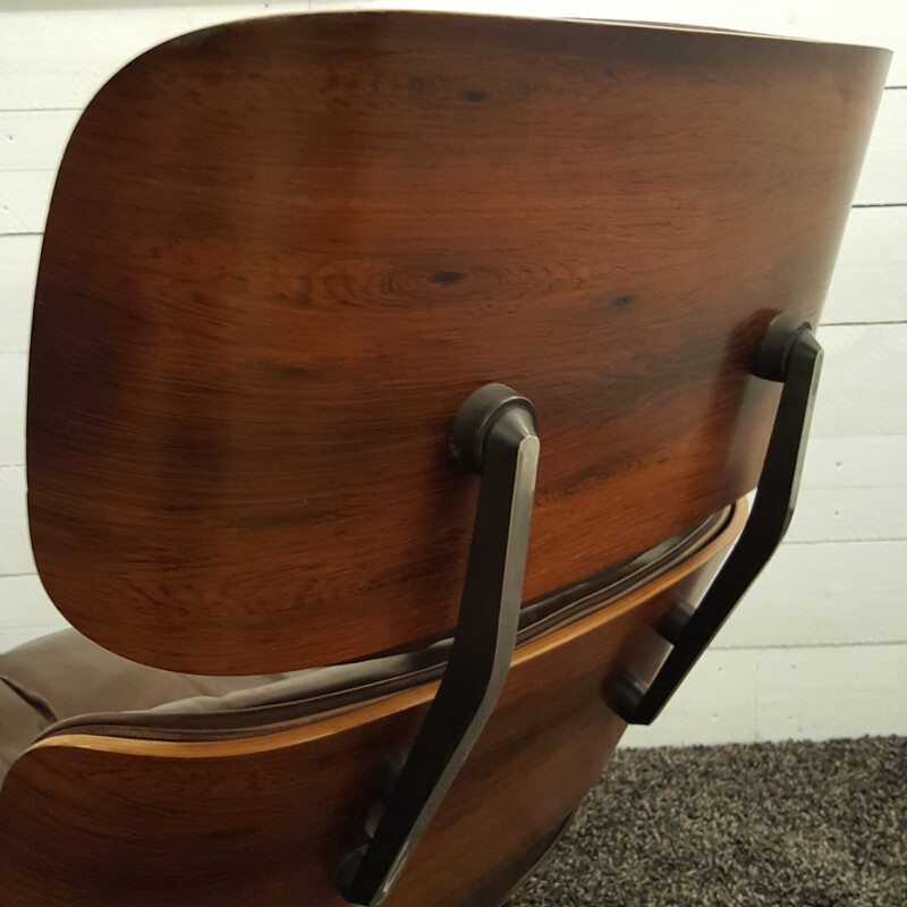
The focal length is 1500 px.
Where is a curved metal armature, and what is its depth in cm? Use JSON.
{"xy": [475, 638], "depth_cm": 95.0}
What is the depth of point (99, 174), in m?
0.80
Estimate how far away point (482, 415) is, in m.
0.90
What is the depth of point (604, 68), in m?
0.86
